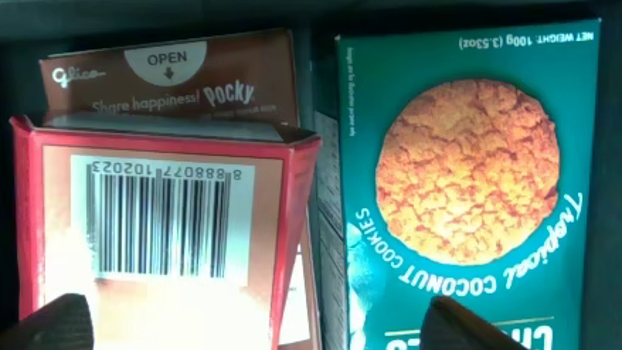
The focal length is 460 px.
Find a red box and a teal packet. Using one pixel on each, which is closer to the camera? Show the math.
Red box: at (184, 296), depth ≈ 10.2 cm
Teal packet: at (455, 111), depth ≈ 12.8 cm
Compare the depths: 10.2 < 12.8
Closer: red box
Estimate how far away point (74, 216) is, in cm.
9.7
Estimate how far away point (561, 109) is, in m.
0.130
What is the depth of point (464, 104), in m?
0.128
